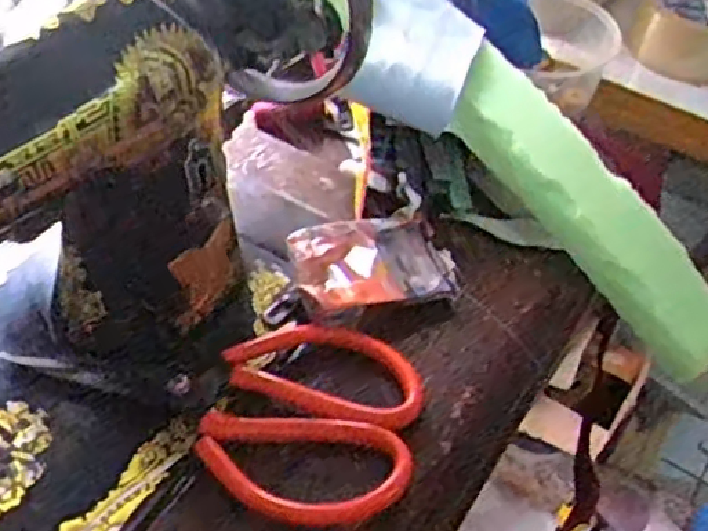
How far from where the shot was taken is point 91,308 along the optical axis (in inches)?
16.67

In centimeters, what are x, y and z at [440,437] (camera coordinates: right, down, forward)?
(4.3, 8.6, 41.6)

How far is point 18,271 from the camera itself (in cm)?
47.4

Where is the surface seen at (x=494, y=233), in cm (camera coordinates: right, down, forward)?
(8.8, -2.0, 52.5)

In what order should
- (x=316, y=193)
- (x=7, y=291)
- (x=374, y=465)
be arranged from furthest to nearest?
1. (x=316, y=193)
2. (x=7, y=291)
3. (x=374, y=465)

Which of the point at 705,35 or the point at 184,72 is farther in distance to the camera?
the point at 705,35

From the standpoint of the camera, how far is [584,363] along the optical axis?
43.53 inches

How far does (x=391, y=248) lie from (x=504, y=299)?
0.268 ft

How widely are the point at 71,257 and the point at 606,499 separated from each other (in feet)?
2.898

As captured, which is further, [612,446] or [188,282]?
[612,446]

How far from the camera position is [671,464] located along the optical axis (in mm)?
1248

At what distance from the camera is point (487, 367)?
1.446 ft

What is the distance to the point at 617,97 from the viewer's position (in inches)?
25.79

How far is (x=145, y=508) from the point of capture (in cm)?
39.0

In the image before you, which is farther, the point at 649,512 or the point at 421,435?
the point at 649,512

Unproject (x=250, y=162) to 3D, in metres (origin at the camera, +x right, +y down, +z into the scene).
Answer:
(-0.068, -0.068, 0.553)

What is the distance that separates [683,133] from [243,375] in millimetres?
417

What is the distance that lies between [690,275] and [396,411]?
7.79 inches

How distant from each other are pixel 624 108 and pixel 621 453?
0.696 metres

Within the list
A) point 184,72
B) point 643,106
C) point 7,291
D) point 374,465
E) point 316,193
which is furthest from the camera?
point 643,106

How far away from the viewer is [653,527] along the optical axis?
3.589 feet

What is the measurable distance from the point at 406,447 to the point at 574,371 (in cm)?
76.9

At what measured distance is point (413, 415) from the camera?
410mm
